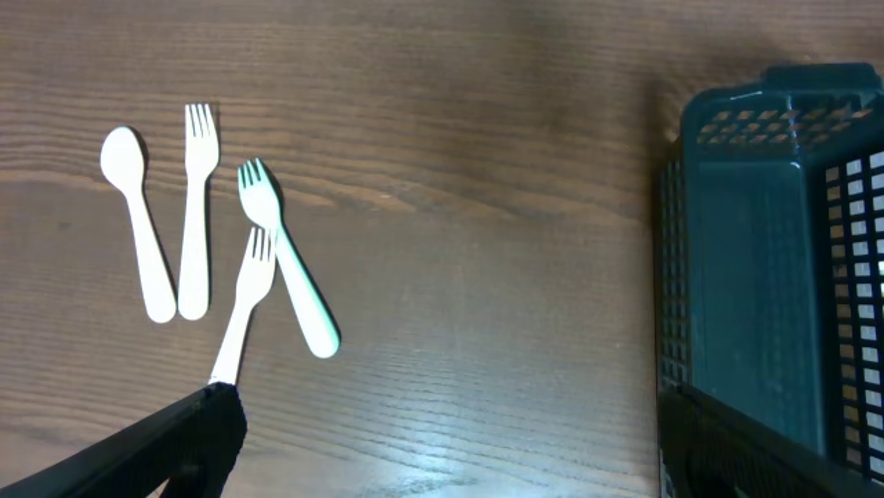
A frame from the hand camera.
Input: How much farther forward along the approach axis is the fork @ (258, 198) than the fingertips? (in cm) Tell me briefly.
Output: About 24.9 centimetres along the axis.
Input: What is the depth gap between the gripper fingertips and the spoon @ (120, 150), along the approach direction only? (in cm) Tell me briefly.
Output: About 28.1 centimetres along the axis.
Input: The gripper must shift which way to line up with the fork @ (258, 198), left or right? Tell me briefly.
Output: From what I can see, left.
Input: Give the horizontal offset in the image from the fingertips to the spoon @ (120, 150). (in cm) Tell me briefly.
Output: 25.8 centimetres to the left, more or less.
